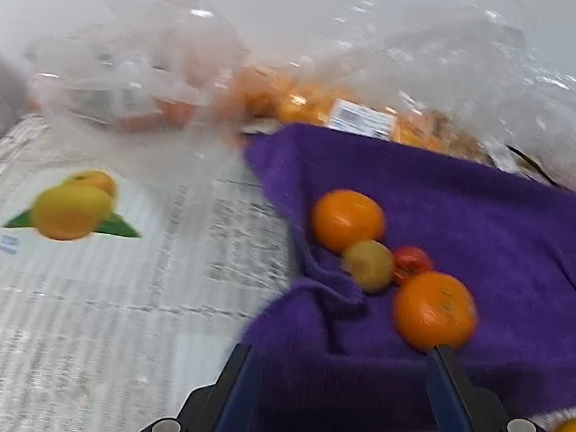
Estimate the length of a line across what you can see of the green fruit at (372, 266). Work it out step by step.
Physical span: about 2.9 cm
Edges: (353, 243), (388, 286)
Span in pixels = sqrt((388 - 353)^2 + (286 - 243)^2) = 55 px
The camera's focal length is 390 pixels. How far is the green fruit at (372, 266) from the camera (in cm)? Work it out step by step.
Distance = focal length * physical span / span in pixels = 390 * 2.9 / 55 = 20.6 cm
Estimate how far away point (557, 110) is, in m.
0.446
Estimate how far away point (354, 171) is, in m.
0.290
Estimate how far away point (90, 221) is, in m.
0.194
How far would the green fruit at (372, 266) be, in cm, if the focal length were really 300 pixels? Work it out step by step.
Distance = focal length * physical span / span in pixels = 300 * 2.9 / 55 = 15.8 cm
